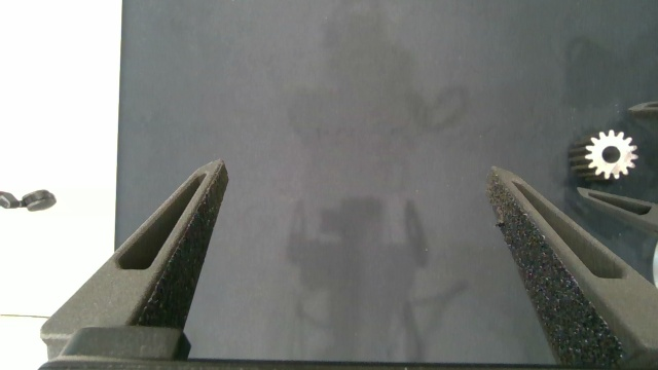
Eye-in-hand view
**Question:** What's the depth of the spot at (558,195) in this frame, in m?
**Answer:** 0.317 m

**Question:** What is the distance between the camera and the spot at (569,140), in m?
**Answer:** 0.318 m

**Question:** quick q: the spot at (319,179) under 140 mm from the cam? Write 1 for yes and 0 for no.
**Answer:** 0

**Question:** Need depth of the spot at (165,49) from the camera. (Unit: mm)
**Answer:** 353 mm

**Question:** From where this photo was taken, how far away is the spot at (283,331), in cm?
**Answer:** 33.6 cm

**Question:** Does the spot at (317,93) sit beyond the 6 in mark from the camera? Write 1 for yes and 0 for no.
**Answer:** 1

